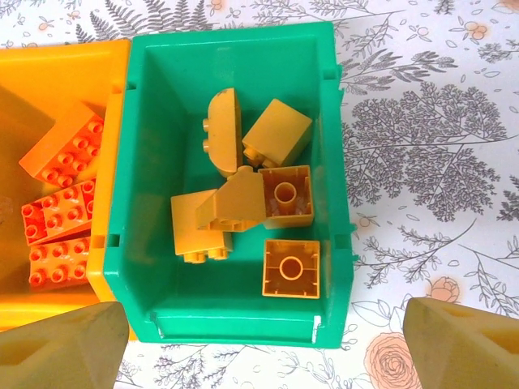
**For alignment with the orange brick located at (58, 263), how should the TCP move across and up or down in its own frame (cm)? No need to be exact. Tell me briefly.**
Go 14 centimeters left and 6 centimeters down.

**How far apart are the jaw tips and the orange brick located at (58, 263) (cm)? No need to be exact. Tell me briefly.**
19 centimeters, roughly.

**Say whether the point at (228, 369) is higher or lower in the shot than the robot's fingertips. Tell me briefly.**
The point at (228, 369) is lower in the shot.

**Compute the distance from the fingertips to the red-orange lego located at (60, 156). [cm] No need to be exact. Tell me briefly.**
That's about 21 centimeters.

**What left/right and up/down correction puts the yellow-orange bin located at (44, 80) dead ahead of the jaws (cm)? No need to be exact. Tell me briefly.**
Move 15 centimeters left and 5 centimeters up.

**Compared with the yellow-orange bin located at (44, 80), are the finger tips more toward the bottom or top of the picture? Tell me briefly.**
The finger tips are nearer the bottom of the picture than the yellow-orange bin located at (44, 80).

